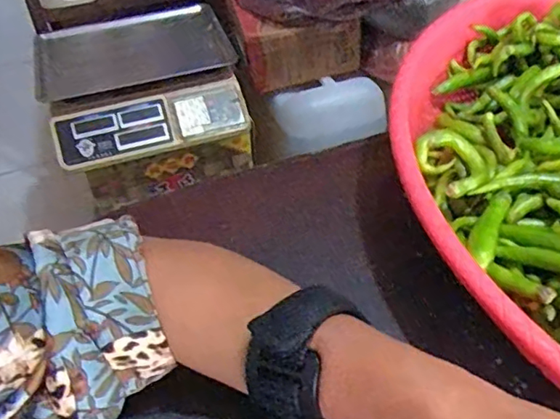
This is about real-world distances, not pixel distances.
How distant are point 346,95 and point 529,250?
0.776 meters

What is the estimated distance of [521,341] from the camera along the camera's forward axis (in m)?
0.263

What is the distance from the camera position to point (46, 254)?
26.6 centimetres

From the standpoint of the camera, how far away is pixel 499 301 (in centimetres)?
27.9

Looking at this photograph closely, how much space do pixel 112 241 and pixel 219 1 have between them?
937mm

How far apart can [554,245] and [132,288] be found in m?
0.222

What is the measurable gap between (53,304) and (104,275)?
26 mm

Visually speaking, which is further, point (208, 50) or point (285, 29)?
point (208, 50)

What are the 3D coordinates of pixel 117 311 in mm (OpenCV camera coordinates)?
(-76, 47, 265)

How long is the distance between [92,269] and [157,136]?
0.683m

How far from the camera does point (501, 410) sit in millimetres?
174

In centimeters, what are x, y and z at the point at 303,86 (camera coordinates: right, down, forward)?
(4.4, -23.3, 106.8)

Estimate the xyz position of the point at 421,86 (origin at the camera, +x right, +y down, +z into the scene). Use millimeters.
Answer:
(107, -93, 428)

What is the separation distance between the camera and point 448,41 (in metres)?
0.475

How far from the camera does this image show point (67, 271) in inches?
10.31

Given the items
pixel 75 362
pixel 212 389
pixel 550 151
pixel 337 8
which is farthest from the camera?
pixel 337 8

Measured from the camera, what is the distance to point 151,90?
94.1 cm

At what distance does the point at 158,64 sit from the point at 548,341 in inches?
38.68

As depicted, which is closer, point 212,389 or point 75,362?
point 75,362

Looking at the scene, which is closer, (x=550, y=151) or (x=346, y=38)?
(x=550, y=151)

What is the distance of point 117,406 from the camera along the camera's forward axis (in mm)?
275

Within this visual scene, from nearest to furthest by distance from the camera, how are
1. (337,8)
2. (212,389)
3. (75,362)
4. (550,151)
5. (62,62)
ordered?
(75,362) → (212,389) → (550,151) → (337,8) → (62,62)

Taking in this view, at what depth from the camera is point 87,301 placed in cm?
26.0
